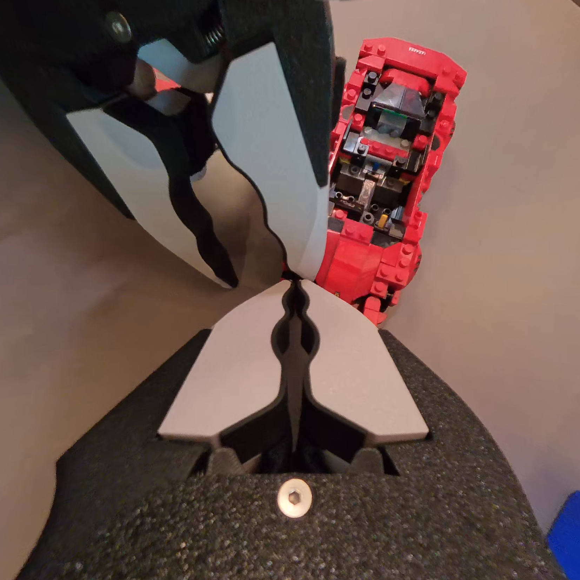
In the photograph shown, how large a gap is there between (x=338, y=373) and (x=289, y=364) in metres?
0.08

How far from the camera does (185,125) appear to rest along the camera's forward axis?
4.41 inches

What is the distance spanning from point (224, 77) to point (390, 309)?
132 mm

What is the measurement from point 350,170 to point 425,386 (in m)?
0.14

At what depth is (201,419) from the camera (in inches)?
2.62

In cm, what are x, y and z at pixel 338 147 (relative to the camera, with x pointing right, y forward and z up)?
(2.8, 16.3, 8.0)

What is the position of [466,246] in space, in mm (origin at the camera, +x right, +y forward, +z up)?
(112, 176, 27)

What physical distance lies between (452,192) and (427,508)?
194 millimetres

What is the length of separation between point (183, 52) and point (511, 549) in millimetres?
130

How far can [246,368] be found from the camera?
8.0 cm

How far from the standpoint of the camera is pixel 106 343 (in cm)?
15.2

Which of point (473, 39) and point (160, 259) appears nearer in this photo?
point (160, 259)

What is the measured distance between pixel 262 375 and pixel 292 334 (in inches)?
3.13

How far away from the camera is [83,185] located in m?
0.18

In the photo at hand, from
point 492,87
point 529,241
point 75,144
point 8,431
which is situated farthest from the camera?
point 492,87

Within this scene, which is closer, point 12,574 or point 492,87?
point 12,574

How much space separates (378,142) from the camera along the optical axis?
6.78 inches

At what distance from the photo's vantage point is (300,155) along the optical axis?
0.09 meters

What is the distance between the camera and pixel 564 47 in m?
0.23

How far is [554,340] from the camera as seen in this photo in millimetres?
160

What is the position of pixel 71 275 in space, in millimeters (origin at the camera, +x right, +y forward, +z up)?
(-121, 162, 7)

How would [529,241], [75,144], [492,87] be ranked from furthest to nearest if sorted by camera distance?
[492,87]
[529,241]
[75,144]

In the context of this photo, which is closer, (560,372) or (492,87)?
(560,372)
